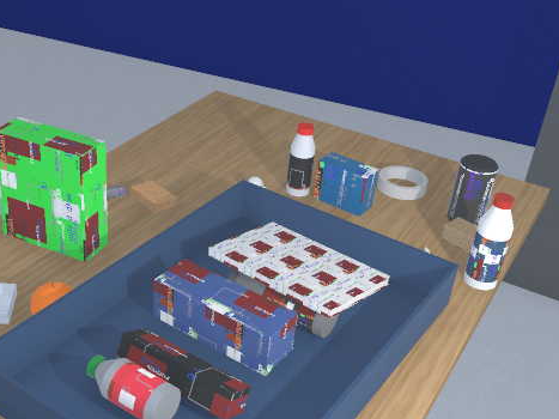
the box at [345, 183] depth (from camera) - 1456 millimeters.
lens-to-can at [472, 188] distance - 1424 millimeters.
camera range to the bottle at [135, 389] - 950 millimeters.
